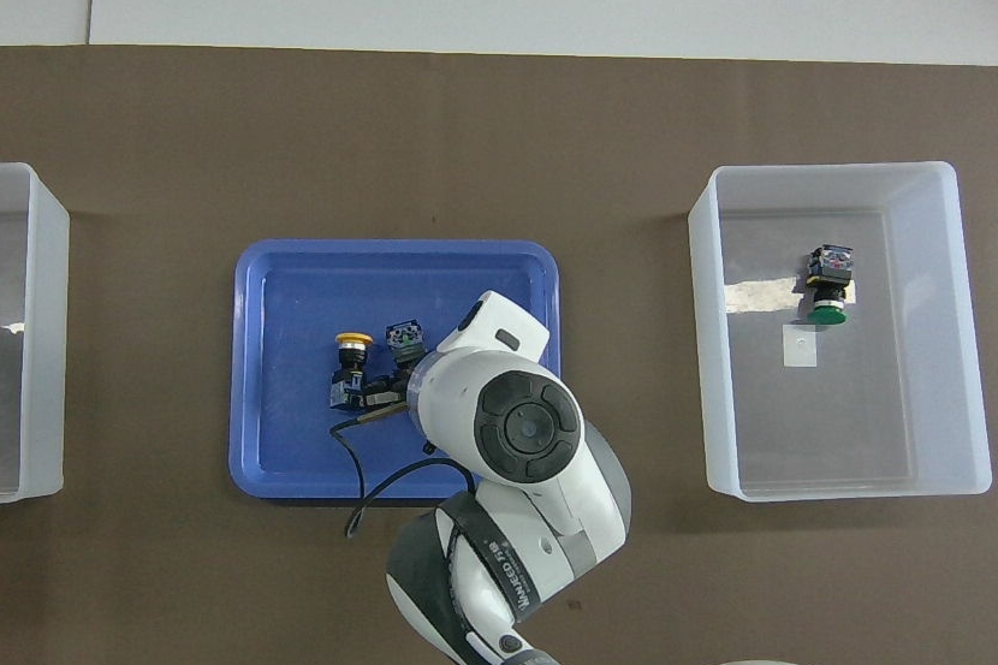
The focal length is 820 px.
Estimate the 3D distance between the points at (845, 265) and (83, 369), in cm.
81.4
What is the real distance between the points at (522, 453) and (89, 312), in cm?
57.0
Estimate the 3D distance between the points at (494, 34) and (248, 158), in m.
0.31
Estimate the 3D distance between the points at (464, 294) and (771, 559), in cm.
42.5
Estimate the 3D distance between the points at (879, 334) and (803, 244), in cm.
12.7
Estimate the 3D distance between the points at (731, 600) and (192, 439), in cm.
58.5
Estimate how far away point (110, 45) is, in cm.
92.5
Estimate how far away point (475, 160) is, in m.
0.92
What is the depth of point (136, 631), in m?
0.85
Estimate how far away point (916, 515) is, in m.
0.86
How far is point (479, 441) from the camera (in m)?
0.52
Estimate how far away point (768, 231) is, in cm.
89.8
